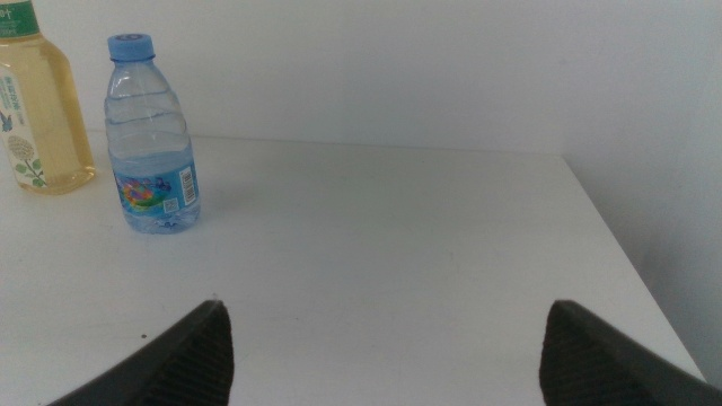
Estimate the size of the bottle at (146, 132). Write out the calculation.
Physical size ≈ 16.2 cm
Opposite edges: (132, 34), (162, 232)
Size in the image = √((162 - 132)² + (232 - 34)²) = 200 px
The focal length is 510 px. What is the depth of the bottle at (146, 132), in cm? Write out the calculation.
Distance from the camera = focal length × physical size / size in the image = 510 × 16.2 / 200 = 41.3 cm
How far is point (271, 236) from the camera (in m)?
0.452
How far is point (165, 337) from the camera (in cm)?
9.6
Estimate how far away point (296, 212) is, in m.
0.489
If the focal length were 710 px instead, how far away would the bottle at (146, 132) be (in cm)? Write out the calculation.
Distance from the camera = focal length × physical size / size in the image = 710 × 16.2 / 200 = 57.5 cm
